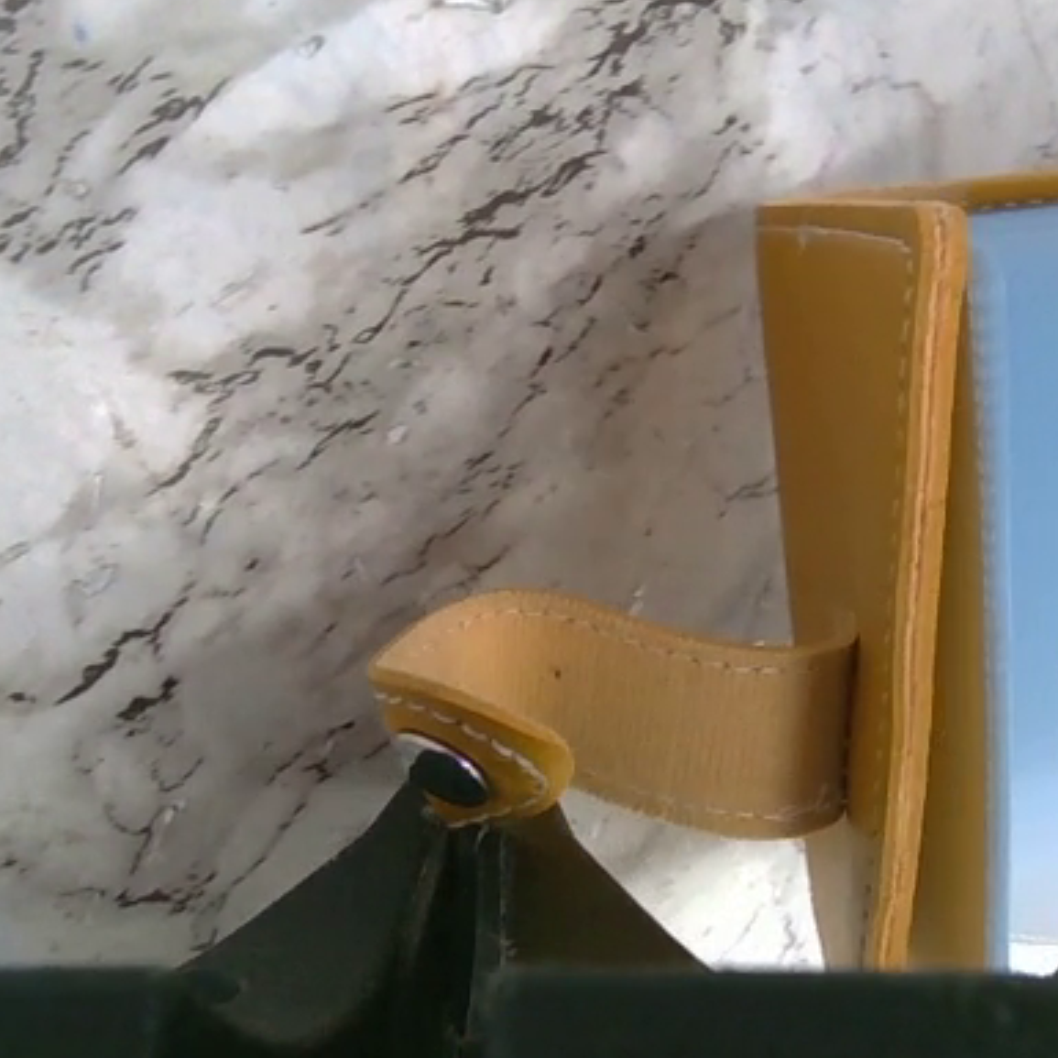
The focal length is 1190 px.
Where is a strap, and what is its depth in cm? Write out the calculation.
Pixel: (567, 693)
Edges: (378, 699), (845, 726)
Size in pixels = sqrt((845 - 378)^2 + (726 - 699)^2) = 468 px
True size: about 5.3 cm
Depth = focal length * true size / size in pixels = 1190 * 5.3 / 468 = 13.5 cm
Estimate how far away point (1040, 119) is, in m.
0.199
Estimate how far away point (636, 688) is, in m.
0.133
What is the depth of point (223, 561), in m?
0.125
